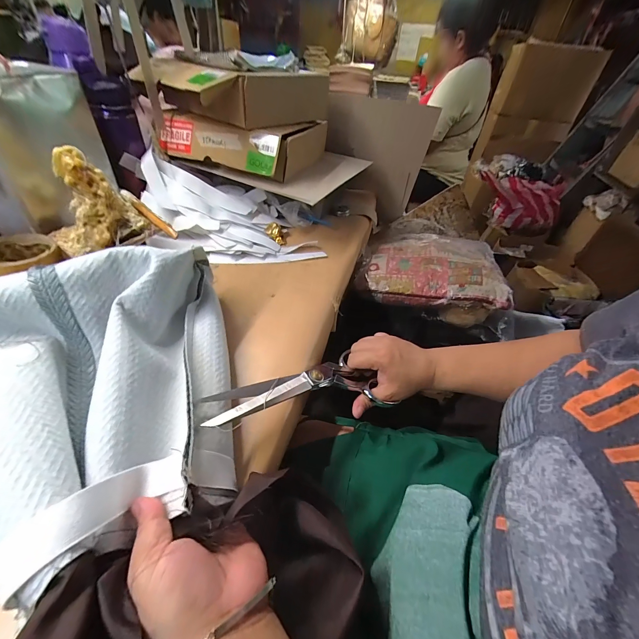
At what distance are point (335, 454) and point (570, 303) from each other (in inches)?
67.05

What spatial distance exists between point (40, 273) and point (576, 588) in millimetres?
409

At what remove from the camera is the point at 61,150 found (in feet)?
1.07

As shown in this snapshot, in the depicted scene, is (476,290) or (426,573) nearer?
(426,573)

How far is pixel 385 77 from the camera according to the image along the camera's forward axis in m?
2.15

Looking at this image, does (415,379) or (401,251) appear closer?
(415,379)

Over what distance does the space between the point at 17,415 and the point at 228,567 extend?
0.583ft

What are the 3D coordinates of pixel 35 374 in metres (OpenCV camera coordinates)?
(-0.227, 0.044, 0.233)

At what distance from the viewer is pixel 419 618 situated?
7.84 inches

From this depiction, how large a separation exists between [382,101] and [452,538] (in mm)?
674

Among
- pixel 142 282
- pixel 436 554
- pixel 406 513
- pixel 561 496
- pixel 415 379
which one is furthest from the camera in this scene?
pixel 415 379

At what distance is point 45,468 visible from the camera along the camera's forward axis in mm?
184

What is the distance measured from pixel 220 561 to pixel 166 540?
0.117ft

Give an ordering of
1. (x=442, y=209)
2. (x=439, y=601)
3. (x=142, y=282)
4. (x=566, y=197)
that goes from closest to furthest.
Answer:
(x=439, y=601) < (x=142, y=282) < (x=442, y=209) < (x=566, y=197)

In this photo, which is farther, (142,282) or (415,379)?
(415,379)

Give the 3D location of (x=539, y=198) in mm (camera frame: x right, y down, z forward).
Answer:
(1499, -824, 1981)

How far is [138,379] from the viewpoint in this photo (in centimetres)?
25.2

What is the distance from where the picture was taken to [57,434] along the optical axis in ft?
0.67

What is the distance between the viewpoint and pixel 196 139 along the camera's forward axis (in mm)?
504

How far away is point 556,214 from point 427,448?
234.9cm

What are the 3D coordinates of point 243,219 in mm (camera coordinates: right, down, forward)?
(-142, -186, 541)

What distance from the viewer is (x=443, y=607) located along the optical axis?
0.633ft

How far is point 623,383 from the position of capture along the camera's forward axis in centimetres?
16.6
